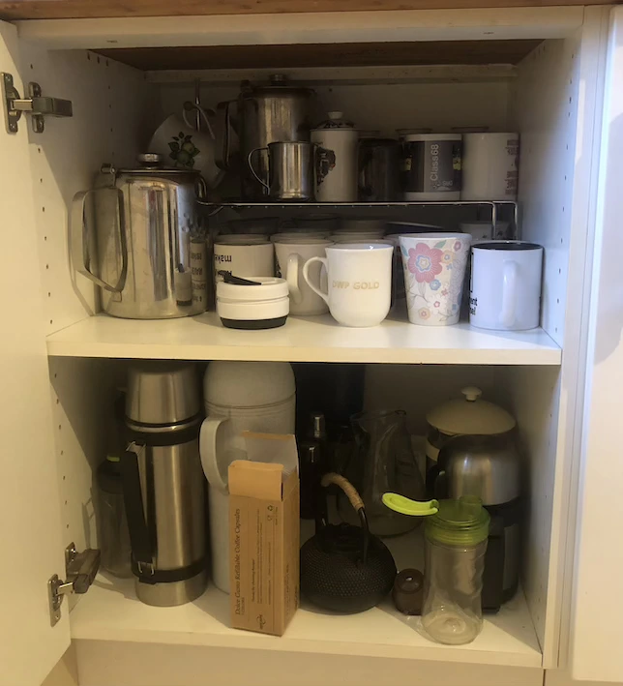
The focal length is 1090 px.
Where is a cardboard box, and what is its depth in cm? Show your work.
Location: (264, 534)
Edges: (262, 631), (266, 433)
Span in the image = √((266 - 262)² + (631 - 433)²) = 198 px
True span ≈ 22.6 cm
Distance = focal length · true span / span in the image = 1090 · 22.6 / 198 = 124.4 cm
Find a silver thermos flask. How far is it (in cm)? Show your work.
Location: (165, 482)
Edges: (160, 362), (169, 604)
Span in the image = √((169 - 160)² + (604 - 362)²) = 242 px
True span ≈ 29.0 cm
Distance = focal length · true span / span in the image = 1090 · 29.0 / 242 = 130.6 cm
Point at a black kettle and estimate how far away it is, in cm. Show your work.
Location: (345, 561)
Edges: (339, 474), (349, 613)
Span in the image = √((349 - 339)² + (613 - 474)²) = 139 px
True span ≈ 16.7 cm
Distance = focal length · true span / span in the image = 1090 · 16.7 / 139 = 131.0 cm
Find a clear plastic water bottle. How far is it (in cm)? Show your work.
Location: (451, 565)
Edges: (445, 501), (459, 644)
Span in the image = √((459 - 445)² + (644 - 501)²) = 144 px
True span ≈ 16.8 cm
Distance = focal length · true span / span in the image = 1090 · 16.8 / 144 = 127.2 cm
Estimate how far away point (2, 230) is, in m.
1.10
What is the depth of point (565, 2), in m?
1.08
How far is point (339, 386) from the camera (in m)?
1.53
